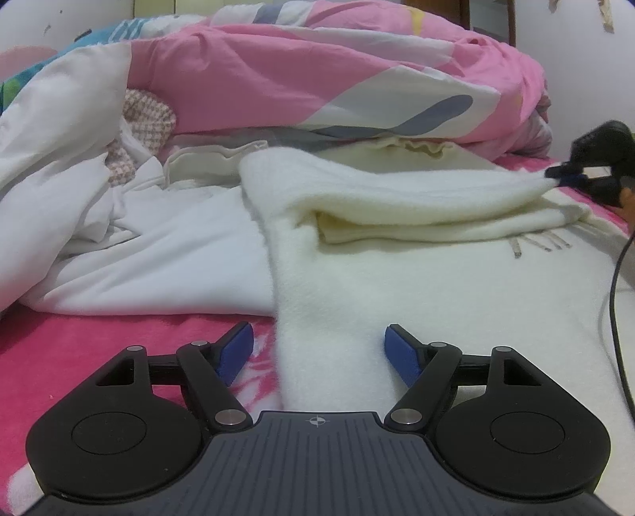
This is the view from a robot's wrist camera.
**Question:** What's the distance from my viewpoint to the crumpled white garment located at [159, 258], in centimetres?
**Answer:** It's about 18.4 centimetres away.

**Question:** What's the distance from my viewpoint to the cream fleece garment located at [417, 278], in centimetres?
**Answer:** It's about 19.0 centimetres away.

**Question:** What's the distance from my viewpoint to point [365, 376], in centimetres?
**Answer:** It's about 12.3 centimetres away.

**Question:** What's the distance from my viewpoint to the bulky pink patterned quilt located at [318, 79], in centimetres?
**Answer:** It's about 29.9 centimetres away.

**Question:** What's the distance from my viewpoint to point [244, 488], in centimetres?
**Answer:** It's about 4.1 centimetres away.

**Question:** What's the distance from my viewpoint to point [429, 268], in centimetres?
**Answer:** It's about 20.0 centimetres away.

